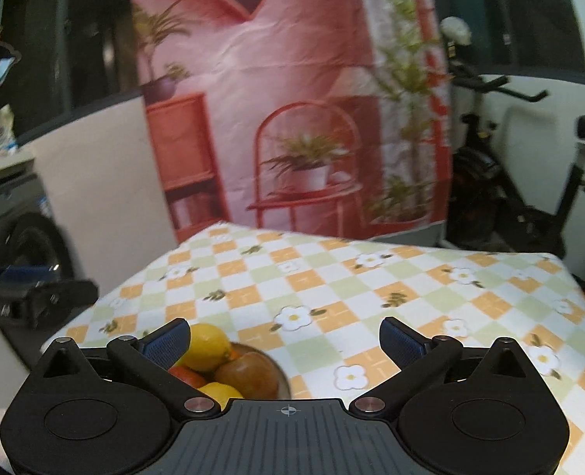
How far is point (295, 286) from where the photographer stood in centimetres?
48.8

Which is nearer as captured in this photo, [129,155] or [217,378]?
[217,378]

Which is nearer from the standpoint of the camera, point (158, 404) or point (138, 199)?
point (158, 404)

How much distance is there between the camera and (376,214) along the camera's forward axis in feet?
3.948

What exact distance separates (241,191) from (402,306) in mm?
745

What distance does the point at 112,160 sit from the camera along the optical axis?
1.078 metres

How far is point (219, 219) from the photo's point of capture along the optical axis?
101.4 cm

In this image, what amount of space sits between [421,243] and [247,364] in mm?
1280

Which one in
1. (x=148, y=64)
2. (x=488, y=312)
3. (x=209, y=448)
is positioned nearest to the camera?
(x=209, y=448)

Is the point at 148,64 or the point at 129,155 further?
the point at 129,155

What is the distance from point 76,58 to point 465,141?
2.003 meters

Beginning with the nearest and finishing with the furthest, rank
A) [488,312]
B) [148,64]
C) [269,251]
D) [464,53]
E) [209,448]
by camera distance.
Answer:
[209,448], [488,312], [269,251], [148,64], [464,53]

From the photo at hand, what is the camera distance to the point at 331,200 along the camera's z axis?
111.8cm

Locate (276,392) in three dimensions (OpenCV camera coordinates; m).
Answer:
(-0.015, 0.152, 0.257)

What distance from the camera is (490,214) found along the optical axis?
3.678 ft

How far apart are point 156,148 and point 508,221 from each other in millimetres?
1438

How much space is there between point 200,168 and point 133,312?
0.600 metres

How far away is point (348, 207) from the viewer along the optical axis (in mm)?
1152

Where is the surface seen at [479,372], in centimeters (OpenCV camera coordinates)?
(5.1, 3.6, 6.0)

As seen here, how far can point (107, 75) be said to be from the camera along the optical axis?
1047 millimetres

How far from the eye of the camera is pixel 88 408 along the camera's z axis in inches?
1.73

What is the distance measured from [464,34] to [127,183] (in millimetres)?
1987

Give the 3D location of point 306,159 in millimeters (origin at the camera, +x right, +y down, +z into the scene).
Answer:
(51, -285, 1030)
